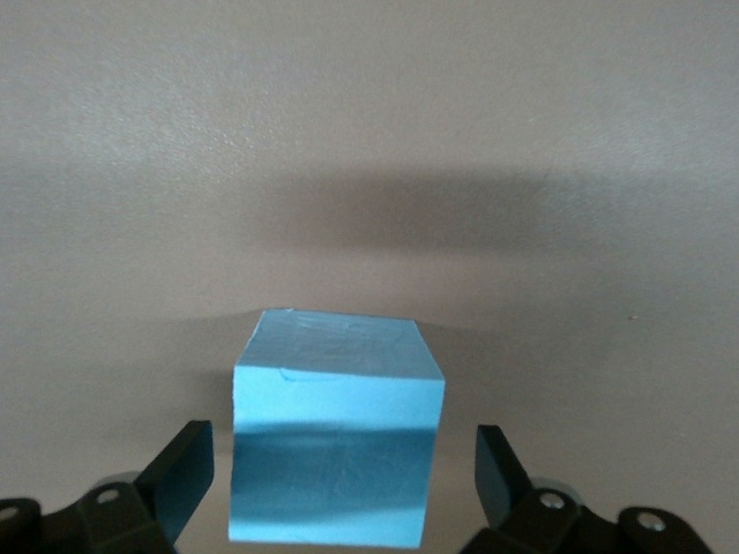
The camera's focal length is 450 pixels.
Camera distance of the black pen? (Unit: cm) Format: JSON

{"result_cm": null}

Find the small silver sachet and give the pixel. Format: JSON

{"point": null}

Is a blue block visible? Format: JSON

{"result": true}

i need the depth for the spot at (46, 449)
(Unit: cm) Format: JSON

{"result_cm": 18.7}

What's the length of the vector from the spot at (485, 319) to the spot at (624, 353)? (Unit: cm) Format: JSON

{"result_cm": 6.7}

